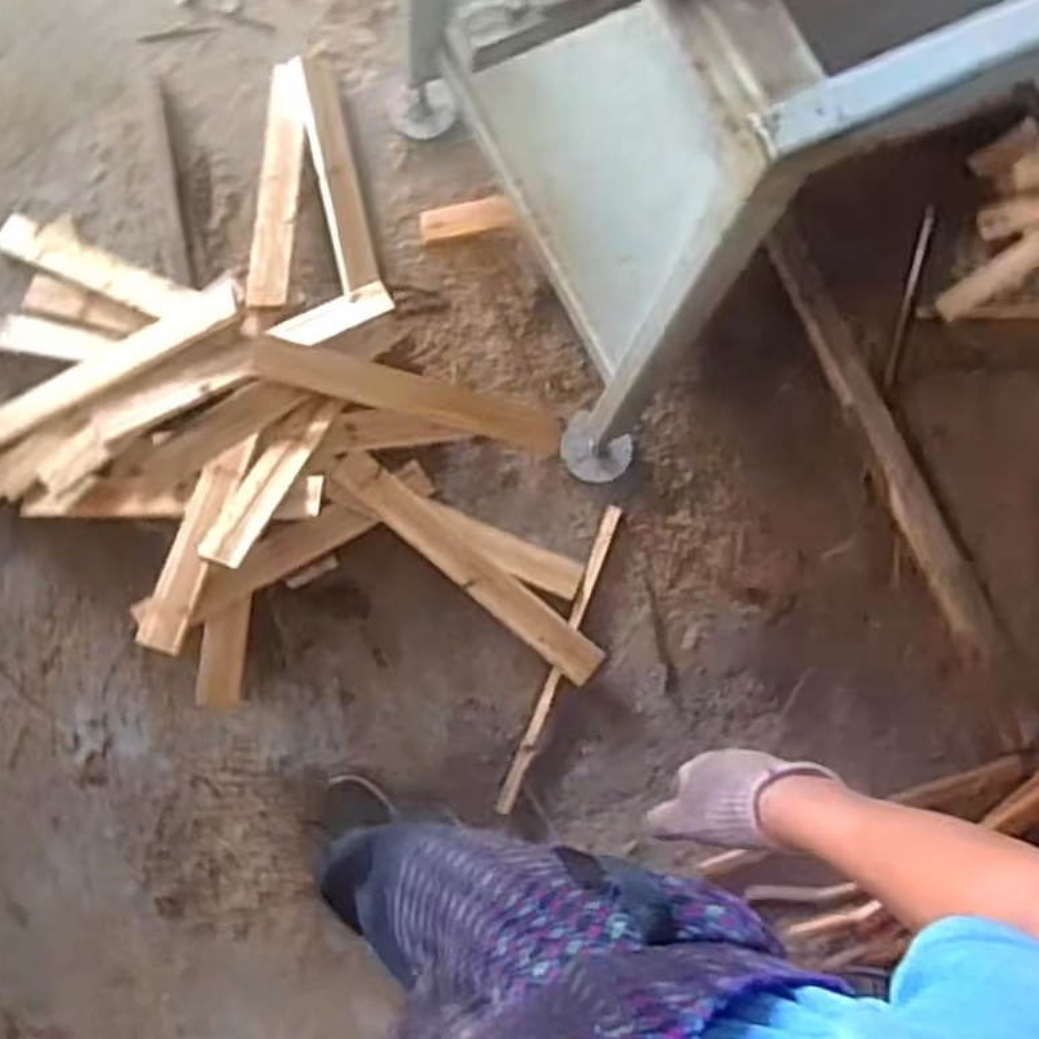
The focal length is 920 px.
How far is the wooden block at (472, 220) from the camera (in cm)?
156.3
